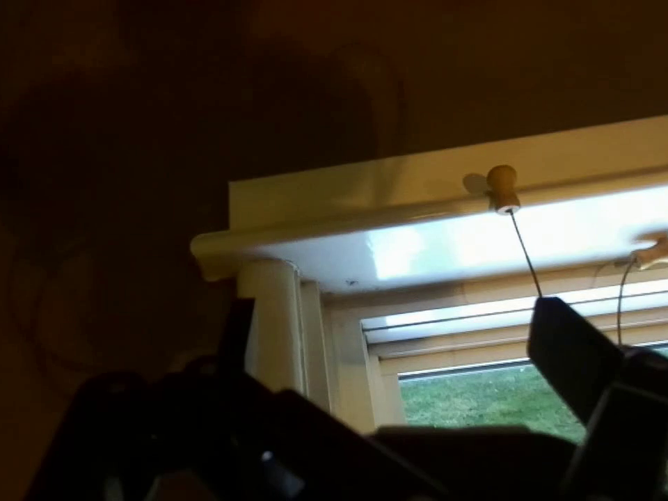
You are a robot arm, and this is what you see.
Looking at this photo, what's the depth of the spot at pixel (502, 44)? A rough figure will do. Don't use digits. fifty centimetres
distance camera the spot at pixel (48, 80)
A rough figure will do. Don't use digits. fifty-three centimetres
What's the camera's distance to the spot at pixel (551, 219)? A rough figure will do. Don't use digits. thirty-seven centimetres
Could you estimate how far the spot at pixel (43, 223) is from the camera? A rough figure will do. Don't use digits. forty-four centimetres
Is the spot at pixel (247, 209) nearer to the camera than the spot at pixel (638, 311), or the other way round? the spot at pixel (247, 209)
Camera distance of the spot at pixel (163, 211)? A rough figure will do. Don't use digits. forty-two centimetres
